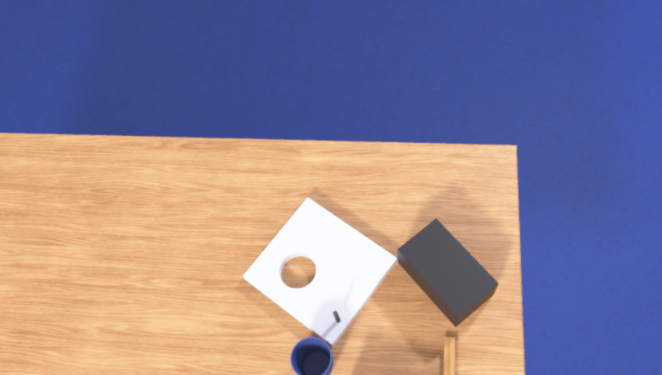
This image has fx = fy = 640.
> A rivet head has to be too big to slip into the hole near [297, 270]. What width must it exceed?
4.8 cm
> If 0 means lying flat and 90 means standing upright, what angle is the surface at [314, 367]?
0°
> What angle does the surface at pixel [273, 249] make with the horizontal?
0°
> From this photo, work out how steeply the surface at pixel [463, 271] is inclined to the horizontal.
0°
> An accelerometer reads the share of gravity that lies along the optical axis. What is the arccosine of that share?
25°
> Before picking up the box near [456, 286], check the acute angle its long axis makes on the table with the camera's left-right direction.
52°
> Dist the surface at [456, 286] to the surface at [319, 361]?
18.8 cm
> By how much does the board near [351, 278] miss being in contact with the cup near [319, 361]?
0.9 cm
